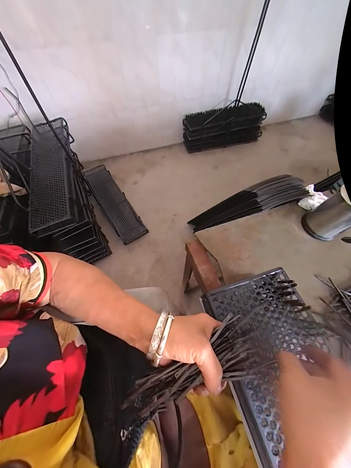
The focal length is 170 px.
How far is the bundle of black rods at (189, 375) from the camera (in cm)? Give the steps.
Edges: (122, 408), (244, 320)
Real size ≈ 18.3 cm
Size in pixels = √((244 − 122)² + (408 − 320)²) = 150 px
Distance from the camera = focal length × real size ÷ size in pixels = 170 × 18.3 ÷ 150 = 20.7 cm
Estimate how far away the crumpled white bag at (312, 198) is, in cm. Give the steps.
Edges: (320, 191), (304, 209)
Real size ≈ 6.4 cm
Size in pixels = √((320 − 304)² + (209 − 191)²) = 24 px
Distance from the camera = focal length × real size ÷ size in pixels = 170 × 6.4 ÷ 24 = 45.3 cm
